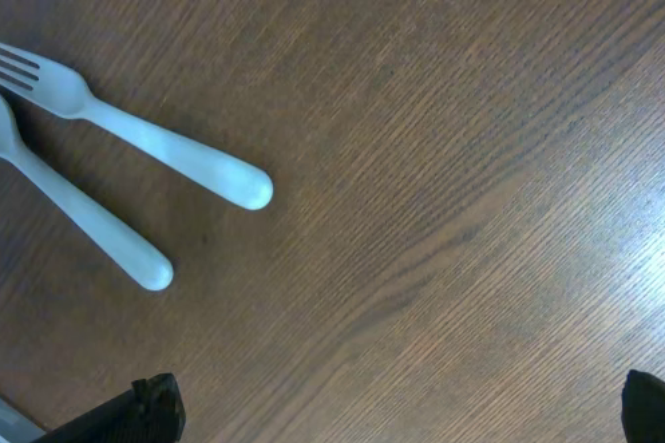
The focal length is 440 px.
### Gripper's leading side when heading for the fork at 54,87, camera view: right or left?
Left.

### After a horizontal flip (left swapped with right), which half of the image would the fork at 54,87 be in, left or right?
Right.

